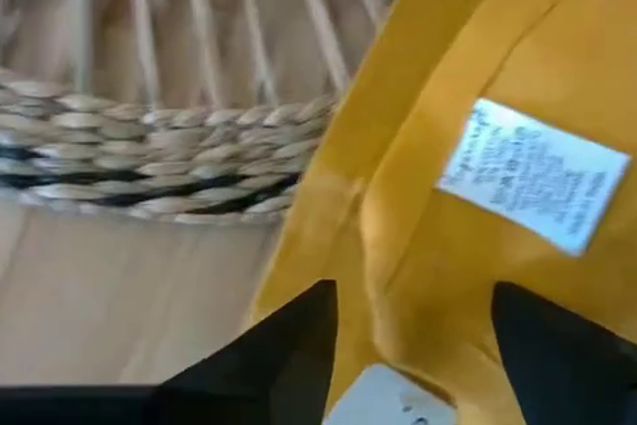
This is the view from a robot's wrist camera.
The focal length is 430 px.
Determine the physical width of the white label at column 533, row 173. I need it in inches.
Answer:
0.9
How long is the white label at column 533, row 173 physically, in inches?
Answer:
1.4
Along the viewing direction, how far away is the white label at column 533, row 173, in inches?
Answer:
3.7
